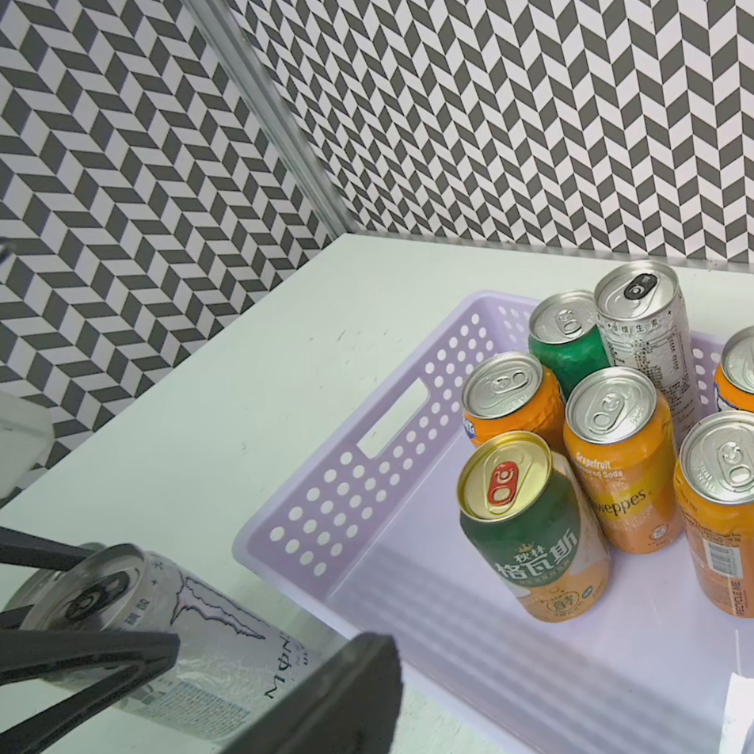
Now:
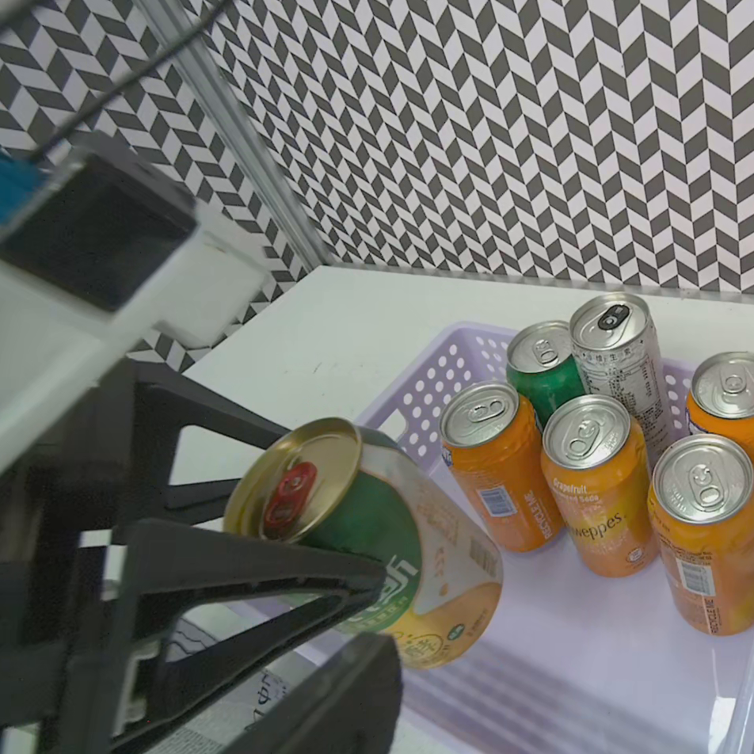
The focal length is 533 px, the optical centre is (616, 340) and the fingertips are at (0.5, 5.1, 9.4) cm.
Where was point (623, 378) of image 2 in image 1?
[650, 350]
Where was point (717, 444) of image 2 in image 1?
[748, 422]
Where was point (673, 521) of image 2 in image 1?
[701, 501]
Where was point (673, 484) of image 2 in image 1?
[701, 462]
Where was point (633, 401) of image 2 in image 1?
[659, 374]
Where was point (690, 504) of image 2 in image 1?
[718, 484]
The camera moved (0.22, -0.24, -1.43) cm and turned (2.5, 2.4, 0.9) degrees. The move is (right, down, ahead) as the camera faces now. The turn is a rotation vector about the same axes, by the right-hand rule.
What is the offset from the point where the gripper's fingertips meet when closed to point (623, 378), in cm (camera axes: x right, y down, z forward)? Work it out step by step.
In image 1: (650, 350)
Lens distortion: small
With the camera's turn undone = (650, 350) rotated by (-2.5, -2.4, -0.9) degrees = (628, 373)
Disparity in x = 628 - 623 = 5 px, too small to triangulate
Depth ~ 34.1 cm
Right of the camera = (x - centre x) * depth / focal length = (623 - 616) * 34.1 / 533 = 0.4 cm
Down from the camera = (y - centre y) * depth / focal length = (378 - 340) * 34.1 / 533 = 2.4 cm
From the fingertips = (right, down, depth) - fingertips = (0.4, 2.4, 34.1) - (0.5, 5.1, 9.4) = (-0.1, -2.7, 24.7) cm
Would closing now pinch that exact spot? no
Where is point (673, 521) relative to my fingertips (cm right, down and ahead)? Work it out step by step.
In image 1: (701, 501)
Lens distortion: small
With the camera's turn undone = (701, 501) rotated by (-2.5, -2.4, -0.9) degrees = (682, 524)
Disparity in x = 682 - 673 = 9 px, too small to triangulate
Depth ~ 27.2 cm
Right of the camera ~ 2.9 cm
Down from the camera ~ 8.6 cm
From the fingertips = (right, down, depth) - fingertips = (2.9, 8.6, 27.2) - (0.5, 5.1, 9.4) = (2.4, 3.5, 17.8) cm
Would closing now pinch that exact spot? no
